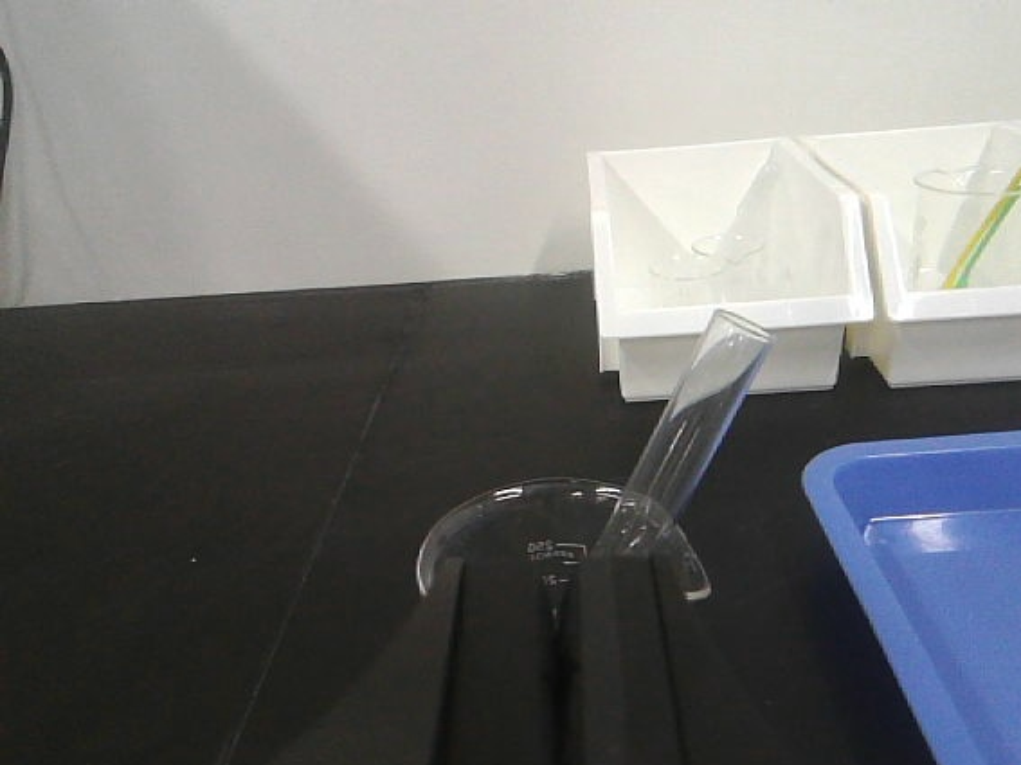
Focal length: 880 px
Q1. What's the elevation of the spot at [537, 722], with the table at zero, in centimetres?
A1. 18.5cm.

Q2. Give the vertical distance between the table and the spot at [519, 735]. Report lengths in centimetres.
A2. 18.6cm.

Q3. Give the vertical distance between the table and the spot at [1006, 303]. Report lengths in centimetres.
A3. 5.7cm.

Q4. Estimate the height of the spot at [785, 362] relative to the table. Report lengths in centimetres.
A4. 2.2cm.

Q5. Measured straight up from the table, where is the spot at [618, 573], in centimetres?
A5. 18.4cm.

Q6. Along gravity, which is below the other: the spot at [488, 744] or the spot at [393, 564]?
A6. The spot at [393, 564].

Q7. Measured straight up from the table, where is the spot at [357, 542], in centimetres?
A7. 0.0cm.

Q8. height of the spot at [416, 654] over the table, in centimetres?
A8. 18.8cm.

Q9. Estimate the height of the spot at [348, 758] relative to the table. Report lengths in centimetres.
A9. 19.3cm.

